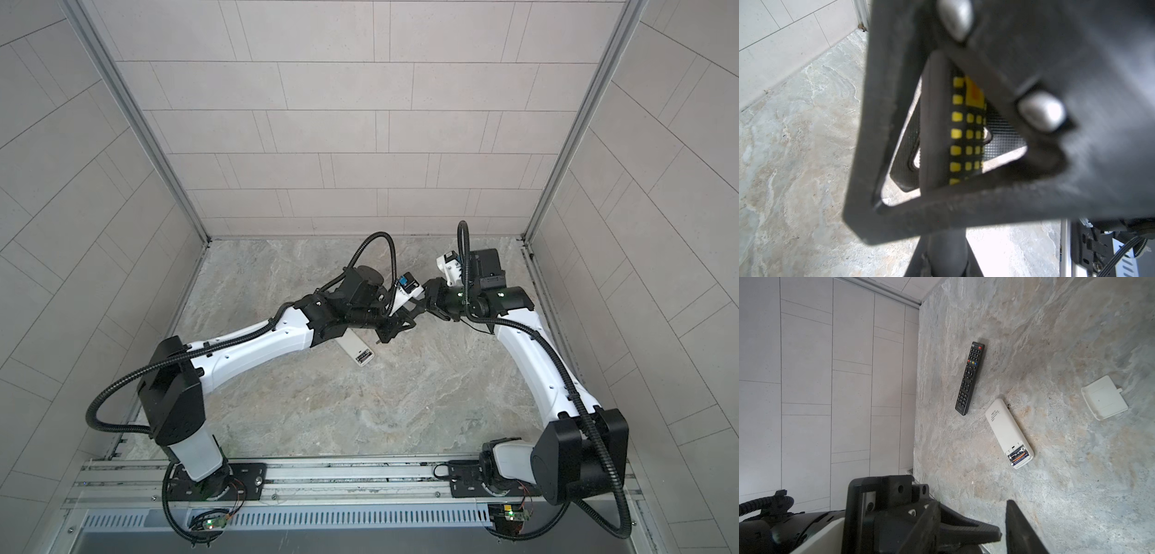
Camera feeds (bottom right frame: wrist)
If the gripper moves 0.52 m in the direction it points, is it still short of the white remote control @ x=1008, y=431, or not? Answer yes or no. no
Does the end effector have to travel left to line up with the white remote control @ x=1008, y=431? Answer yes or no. no
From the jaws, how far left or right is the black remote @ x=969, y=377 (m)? 0.009 right
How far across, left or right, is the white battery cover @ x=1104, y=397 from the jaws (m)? 0.188 right
